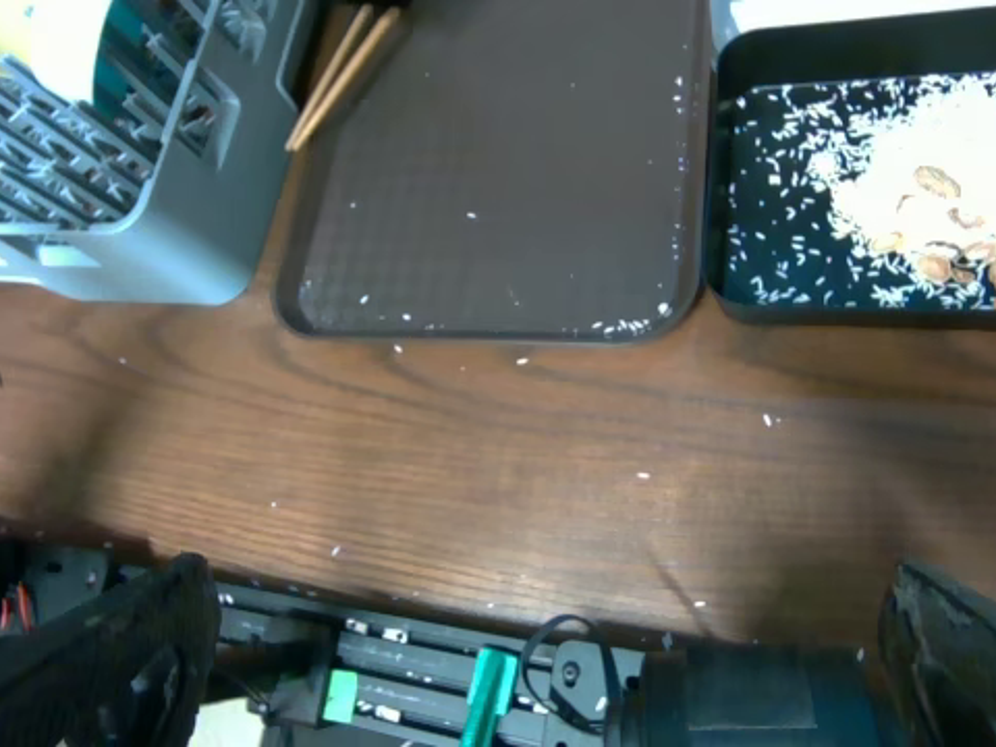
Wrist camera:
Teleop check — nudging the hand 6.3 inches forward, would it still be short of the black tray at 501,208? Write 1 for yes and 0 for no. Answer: 1
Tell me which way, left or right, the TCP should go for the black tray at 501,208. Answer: left
